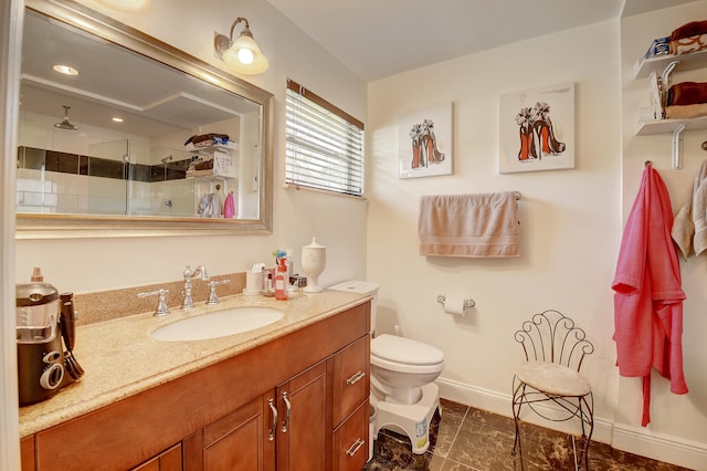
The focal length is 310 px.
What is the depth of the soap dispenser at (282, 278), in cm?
144.8
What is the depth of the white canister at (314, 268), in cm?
162.3
